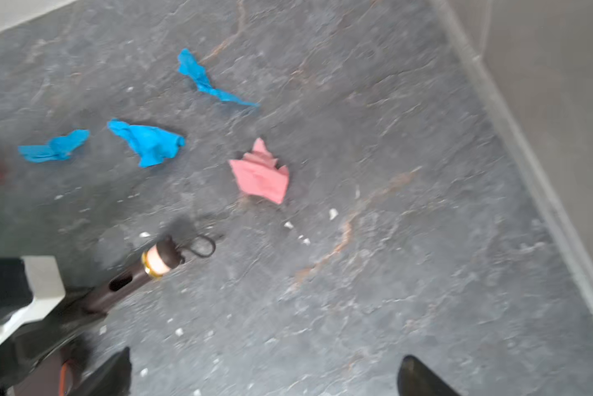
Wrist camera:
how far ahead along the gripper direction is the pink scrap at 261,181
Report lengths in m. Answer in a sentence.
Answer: Measured along the approach axis, the fingertips are short of the pink scrap at 261,181 by 0.204 m.
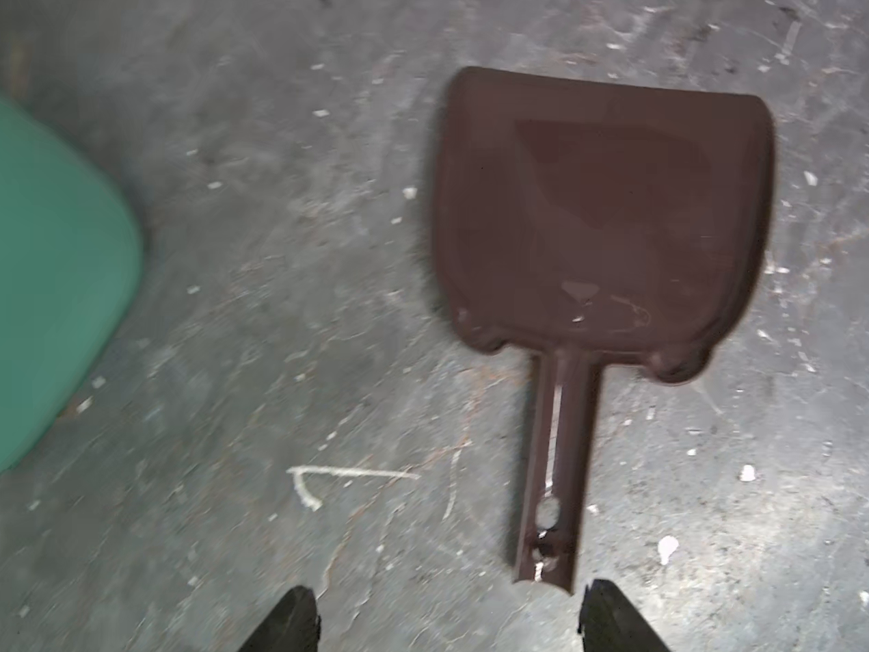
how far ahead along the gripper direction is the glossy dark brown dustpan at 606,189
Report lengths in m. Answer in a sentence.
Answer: Measured along the approach axis, the fingertips are short of the glossy dark brown dustpan at 606,189 by 0.188 m.
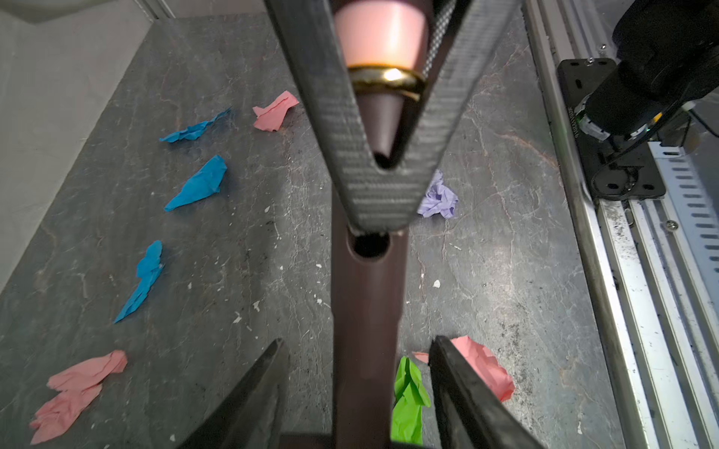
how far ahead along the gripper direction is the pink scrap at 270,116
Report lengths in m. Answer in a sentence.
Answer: Measured along the approach axis, the fingertips are short of the pink scrap at 270,116 by 0.326 m.
